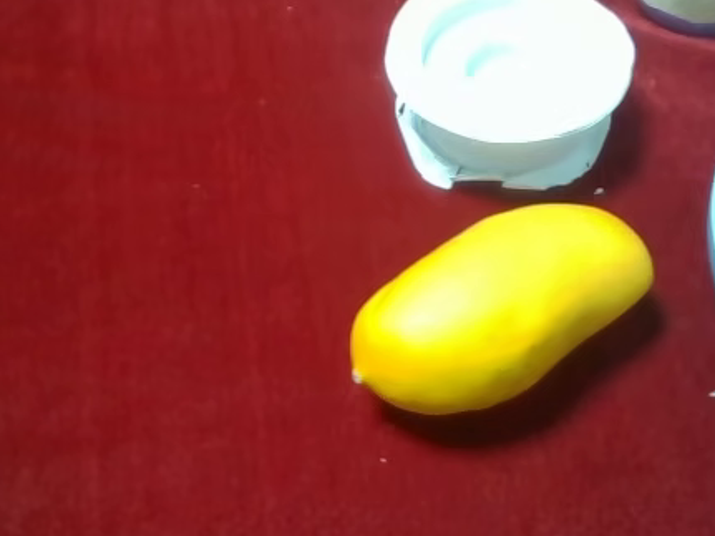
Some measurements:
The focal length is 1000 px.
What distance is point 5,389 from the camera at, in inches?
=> 14.9 in
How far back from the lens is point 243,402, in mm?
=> 380 mm
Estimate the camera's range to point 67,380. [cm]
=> 38.2 cm
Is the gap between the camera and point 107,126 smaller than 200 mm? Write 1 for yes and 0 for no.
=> 0
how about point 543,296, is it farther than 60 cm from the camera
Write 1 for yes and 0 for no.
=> 0
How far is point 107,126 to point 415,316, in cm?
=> 18.5 cm
